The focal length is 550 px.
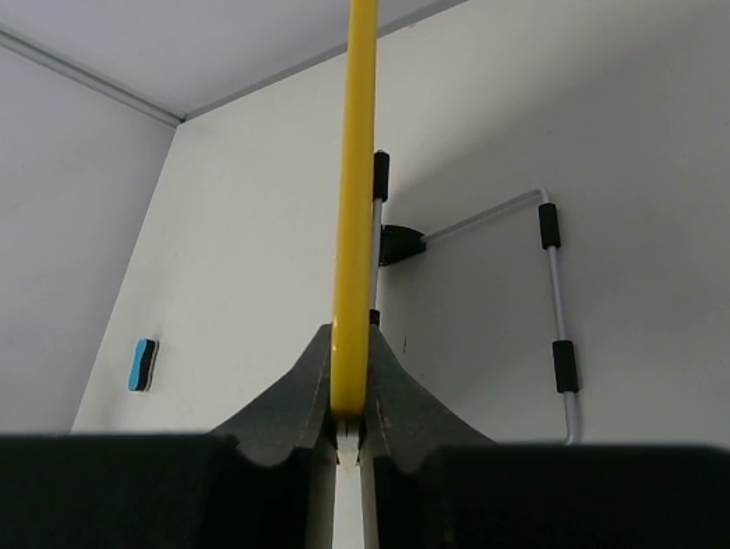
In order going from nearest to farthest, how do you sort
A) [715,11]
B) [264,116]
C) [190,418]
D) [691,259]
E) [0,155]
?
[691,259] < [715,11] < [190,418] < [264,116] < [0,155]

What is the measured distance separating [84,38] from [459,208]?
0.751m

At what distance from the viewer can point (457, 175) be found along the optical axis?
394mm

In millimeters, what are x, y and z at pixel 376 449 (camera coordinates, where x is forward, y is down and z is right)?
(72, 23, 1)

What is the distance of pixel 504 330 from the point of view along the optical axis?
0.320 meters

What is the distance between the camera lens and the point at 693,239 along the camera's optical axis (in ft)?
0.836

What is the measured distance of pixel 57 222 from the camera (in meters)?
0.993

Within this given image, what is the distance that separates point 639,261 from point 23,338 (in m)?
1.049

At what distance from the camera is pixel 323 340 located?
0.132 m

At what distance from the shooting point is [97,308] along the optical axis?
1.047 meters

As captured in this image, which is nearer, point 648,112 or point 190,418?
point 648,112

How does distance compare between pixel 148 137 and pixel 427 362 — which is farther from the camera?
pixel 148 137

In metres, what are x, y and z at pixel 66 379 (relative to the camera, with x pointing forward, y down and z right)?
(1.029, 0.201, -0.575)

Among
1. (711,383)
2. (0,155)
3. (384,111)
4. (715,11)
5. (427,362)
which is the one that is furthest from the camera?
(0,155)

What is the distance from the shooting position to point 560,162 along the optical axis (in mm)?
328

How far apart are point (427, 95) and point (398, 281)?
162 mm

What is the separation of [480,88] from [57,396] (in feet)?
3.236

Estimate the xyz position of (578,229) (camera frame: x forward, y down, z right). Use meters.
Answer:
(0.303, -0.025, 0.118)

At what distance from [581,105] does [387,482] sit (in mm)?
333

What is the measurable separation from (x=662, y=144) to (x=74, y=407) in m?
1.096

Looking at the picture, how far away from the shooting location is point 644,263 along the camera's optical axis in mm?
269

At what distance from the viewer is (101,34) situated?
802mm

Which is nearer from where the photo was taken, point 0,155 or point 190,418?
point 190,418
